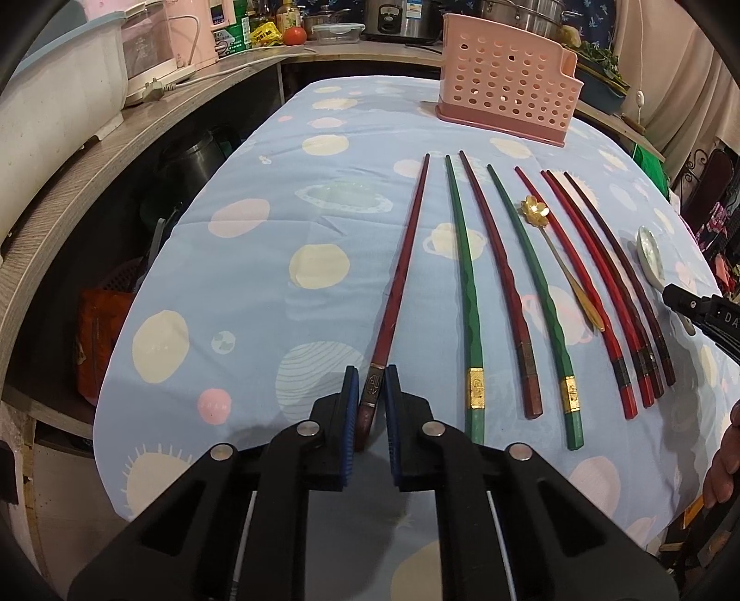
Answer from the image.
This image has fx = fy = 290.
Compare the flower-shaped bowl located at (561, 266) with the pink perforated utensil holder located at (503, 78): which one is closer to the camera?
Looks like the flower-shaped bowl.
What is the depth value of the dark red chopstick located at (401, 273)?
Somewhere near 160 mm.
farther from camera: the spot at (433, 530) or the spot at (148, 369)?
The more distant is the spot at (148, 369).
For this image, is the spot at (179, 357) less than 200 mm away from the camera?
Yes.
Which one is closer up, the spot at (227, 394) or the pale blue tablecloth located at (259, 287)?
The spot at (227, 394) sits closer.
Is the spot at (306, 168) further away from the camera than the spot at (134, 272)?
No.
depth from camera for the spot at (309, 153)
I'd say 237 mm.
